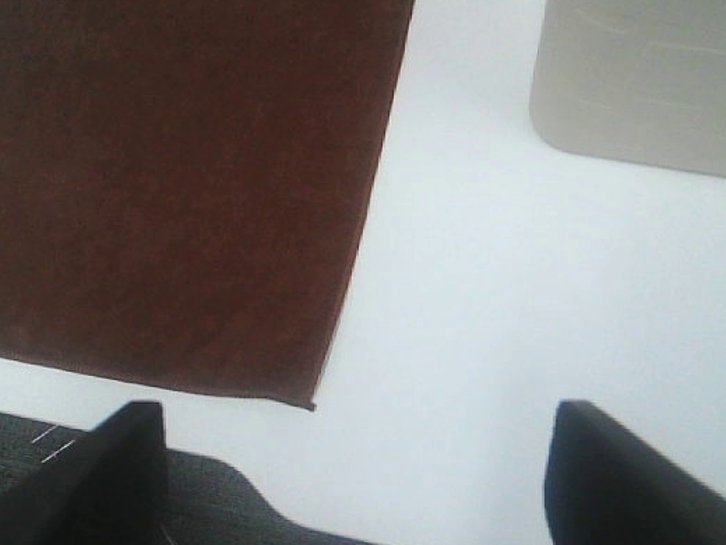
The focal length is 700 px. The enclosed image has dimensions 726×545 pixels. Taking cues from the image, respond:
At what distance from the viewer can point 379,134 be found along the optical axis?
1.520ft

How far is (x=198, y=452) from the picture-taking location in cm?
40.2

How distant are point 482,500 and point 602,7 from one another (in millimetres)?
259

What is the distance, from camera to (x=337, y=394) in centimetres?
41.0

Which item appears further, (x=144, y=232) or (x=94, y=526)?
(x=144, y=232)

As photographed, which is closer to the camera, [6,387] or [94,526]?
[94,526]

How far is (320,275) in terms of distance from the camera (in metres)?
0.433

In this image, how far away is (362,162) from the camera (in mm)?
457

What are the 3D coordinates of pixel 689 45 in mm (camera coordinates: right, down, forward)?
(147, -102, 320)

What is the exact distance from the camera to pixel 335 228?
1.452 ft

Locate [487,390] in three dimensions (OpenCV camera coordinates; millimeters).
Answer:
(73, 69, 409)

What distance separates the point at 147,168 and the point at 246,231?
81 millimetres

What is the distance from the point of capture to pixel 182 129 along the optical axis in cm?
46.8

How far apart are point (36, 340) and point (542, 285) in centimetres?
30.9

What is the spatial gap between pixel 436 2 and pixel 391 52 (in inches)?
2.04

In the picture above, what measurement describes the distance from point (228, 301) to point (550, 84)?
22.9 cm

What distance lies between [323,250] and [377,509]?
0.156 m

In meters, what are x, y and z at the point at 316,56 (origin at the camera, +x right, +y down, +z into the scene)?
(-0.032, -0.149, 0.483)

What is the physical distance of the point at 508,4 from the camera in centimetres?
49.3

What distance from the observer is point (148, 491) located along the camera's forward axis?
110mm
